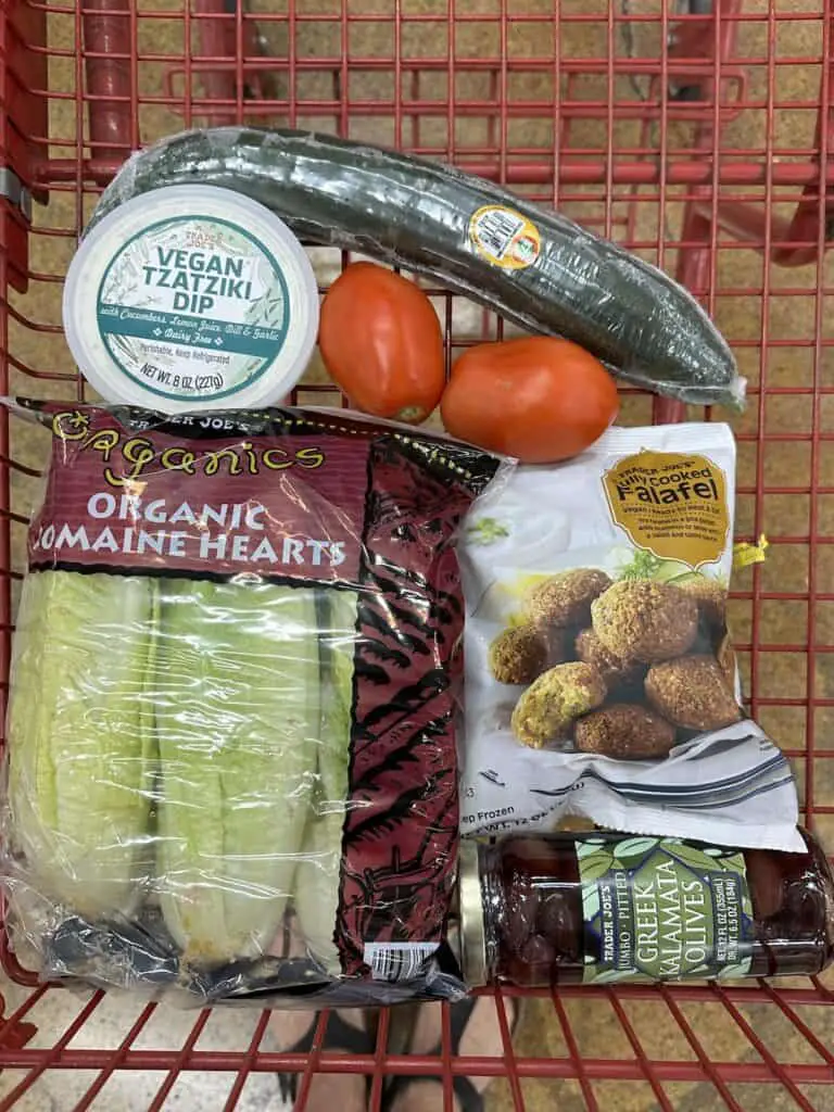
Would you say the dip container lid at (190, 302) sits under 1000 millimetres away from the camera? Yes
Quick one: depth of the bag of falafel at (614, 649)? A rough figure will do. 667 millimetres
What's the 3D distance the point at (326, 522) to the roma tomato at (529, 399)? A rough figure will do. 117 millimetres
